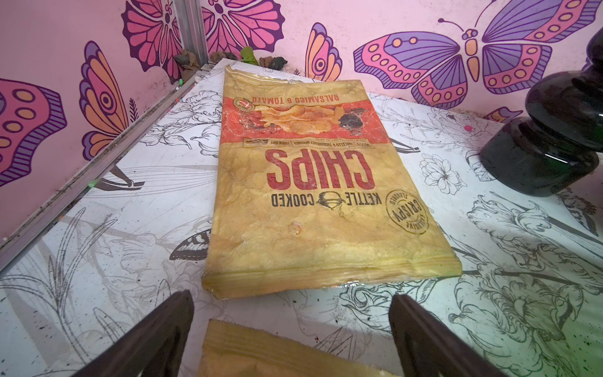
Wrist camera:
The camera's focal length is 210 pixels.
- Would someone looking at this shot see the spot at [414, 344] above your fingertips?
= no
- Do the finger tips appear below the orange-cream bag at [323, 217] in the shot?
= yes
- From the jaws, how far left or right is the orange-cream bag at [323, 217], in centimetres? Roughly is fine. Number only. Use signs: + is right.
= 3
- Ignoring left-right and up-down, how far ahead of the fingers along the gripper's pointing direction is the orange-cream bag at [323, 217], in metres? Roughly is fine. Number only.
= 0.09
